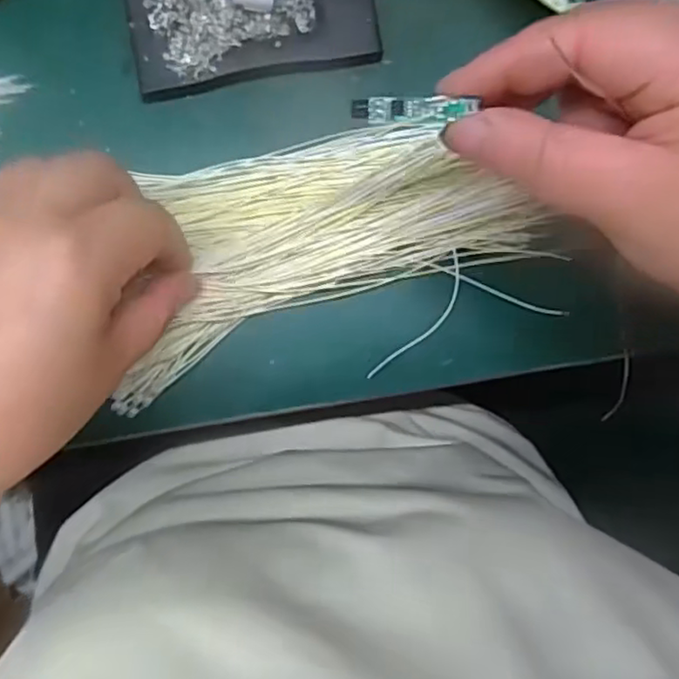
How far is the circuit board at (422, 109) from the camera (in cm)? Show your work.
Edge pixels: (350, 111), (478, 109)
Real span ~ 3.7 cm
Span in the image = sqrt((478 - 350)**2 + (111 - 109)**2) = 128 px
Focal length ~ 640 px
Depth = focal length * real span / span in the image = 640 * 3.7 / 128 = 18.5 cm
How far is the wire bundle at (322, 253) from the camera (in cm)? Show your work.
Edge pixels: (113, 394), (546, 219)
Real span ~ 19.3 cm
Span in the image = sqrt((546 - 113)**2 + (394 - 219)**2) = 467 px
Depth = focal length * real span / span in the image = 640 * 19.3 / 467 = 26.4 cm
